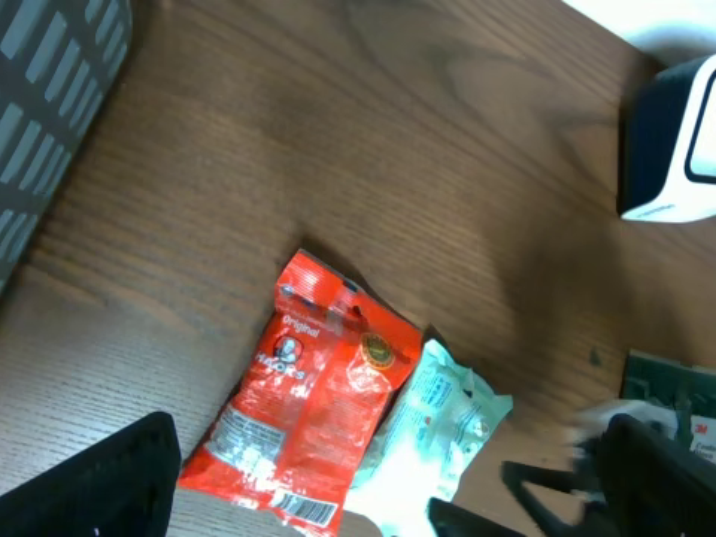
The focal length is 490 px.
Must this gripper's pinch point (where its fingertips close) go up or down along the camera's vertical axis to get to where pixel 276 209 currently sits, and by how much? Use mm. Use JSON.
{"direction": "up", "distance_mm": 74}

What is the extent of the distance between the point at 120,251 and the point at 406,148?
20.7cm

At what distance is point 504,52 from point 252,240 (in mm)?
250

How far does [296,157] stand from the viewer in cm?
34.0

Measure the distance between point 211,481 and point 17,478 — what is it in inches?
4.42

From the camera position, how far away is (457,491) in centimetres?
36.8

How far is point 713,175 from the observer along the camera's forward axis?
1.166 feet

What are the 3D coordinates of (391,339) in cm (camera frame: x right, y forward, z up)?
(2.4, 33.7, -4.9)

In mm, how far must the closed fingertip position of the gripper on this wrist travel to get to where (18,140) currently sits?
180

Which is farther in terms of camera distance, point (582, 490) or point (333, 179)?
point (333, 179)

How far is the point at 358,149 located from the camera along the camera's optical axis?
352 mm

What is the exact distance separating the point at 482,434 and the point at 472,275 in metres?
0.12

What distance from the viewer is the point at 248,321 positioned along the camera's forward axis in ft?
1.08

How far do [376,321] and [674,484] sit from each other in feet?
0.89

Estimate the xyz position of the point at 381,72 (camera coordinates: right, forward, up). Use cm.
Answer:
(1.7, 35.7, 14.5)

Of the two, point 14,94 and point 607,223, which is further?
point 607,223

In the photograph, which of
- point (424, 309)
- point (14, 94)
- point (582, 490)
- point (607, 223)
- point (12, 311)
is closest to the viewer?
point (14, 94)

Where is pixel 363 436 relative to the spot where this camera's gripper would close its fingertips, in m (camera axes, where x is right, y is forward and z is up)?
(-0.001, 0.221, -0.076)

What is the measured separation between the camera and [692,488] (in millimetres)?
65

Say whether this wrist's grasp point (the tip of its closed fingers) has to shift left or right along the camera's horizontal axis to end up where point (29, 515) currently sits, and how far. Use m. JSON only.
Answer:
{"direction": "left", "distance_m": 0.044}

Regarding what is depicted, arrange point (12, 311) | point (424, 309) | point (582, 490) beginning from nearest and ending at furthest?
1. point (582, 490)
2. point (12, 311)
3. point (424, 309)

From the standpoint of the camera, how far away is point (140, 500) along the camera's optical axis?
0.09m

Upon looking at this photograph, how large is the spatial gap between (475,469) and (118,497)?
0.34 metres

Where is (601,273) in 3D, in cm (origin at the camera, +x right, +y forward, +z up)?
(21.0, 40.5, -0.4)

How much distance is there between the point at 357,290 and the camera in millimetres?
332

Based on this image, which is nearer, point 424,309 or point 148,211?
point 148,211

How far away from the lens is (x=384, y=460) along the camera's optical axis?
32.8 centimetres
